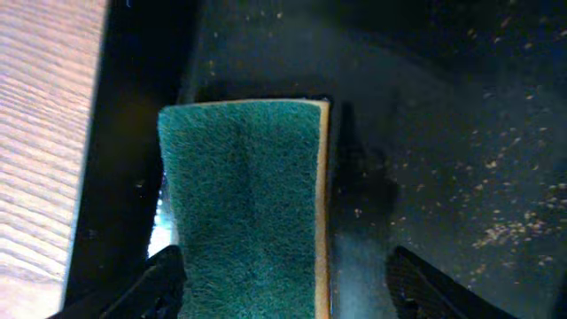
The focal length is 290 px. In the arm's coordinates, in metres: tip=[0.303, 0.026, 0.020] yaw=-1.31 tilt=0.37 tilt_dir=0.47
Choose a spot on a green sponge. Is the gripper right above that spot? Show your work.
Green sponge: pixel (244, 146)
Going straight down, the gripper lands at: (284, 255)
Offset right in the picture ~ -0.014 m
Offset up in the picture ~ 0.038 m
Picture right, in the arm's axes = (cos(yaw), sin(yaw)) = (cos(-1.31), sin(-1.31)) = (0.258, -0.966)
Picture up, in the arm's axes = (-sin(yaw), cos(yaw)) = (0.966, 0.258)
Move = offset right * picture right + offset up * picture up = -0.014 * (0.258, -0.966) + 0.038 * (0.966, 0.258) = (0.033, 0.023) m
New position = tip + move = (0.303, 0.026) + (0.033, 0.023) = (0.336, 0.049) m
Distance to move = sqrt(0.033**2 + 0.023**2) = 0.040 m
Lined up (within 0.02 m)? 0.040 >= 0.02, so no
